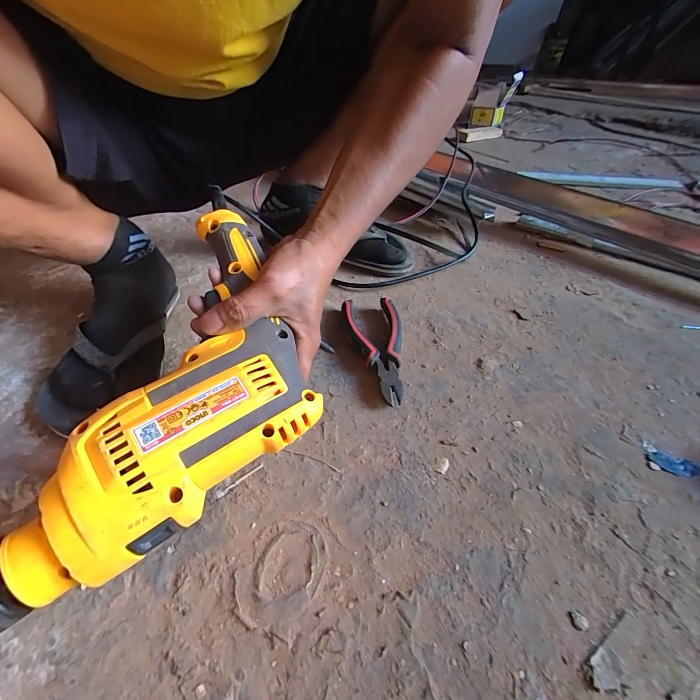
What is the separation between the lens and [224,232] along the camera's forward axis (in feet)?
0.91

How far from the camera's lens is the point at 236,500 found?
0.820 ft

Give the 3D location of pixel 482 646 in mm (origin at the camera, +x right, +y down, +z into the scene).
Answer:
(75, 167, 187)

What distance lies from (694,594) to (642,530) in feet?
0.13

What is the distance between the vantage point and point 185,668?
0.588 feet

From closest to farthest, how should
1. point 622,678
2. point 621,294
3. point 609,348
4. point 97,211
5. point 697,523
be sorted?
point 622,678 < point 697,523 < point 97,211 < point 609,348 < point 621,294

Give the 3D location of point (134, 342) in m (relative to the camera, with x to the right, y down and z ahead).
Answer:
(-0.207, -0.007, 0.318)

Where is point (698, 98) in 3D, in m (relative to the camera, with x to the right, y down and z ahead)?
(1.559, -1.126, 1.485)

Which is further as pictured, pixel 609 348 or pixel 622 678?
pixel 609 348

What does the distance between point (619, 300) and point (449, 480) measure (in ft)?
1.25

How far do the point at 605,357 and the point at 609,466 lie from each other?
0.14 metres

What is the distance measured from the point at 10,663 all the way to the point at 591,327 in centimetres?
56.4

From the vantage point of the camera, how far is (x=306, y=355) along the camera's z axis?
0.27 metres

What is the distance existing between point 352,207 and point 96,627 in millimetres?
327

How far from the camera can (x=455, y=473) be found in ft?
0.88

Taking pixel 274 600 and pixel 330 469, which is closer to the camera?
pixel 274 600

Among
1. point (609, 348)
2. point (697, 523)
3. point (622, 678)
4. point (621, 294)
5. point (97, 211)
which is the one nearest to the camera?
point (622, 678)

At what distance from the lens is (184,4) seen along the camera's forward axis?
17.2 centimetres

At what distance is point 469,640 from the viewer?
7.44 inches

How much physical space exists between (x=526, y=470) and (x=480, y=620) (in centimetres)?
11.8

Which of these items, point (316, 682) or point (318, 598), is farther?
point (318, 598)

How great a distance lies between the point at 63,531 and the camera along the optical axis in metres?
0.17

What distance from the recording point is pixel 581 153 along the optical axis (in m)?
0.97
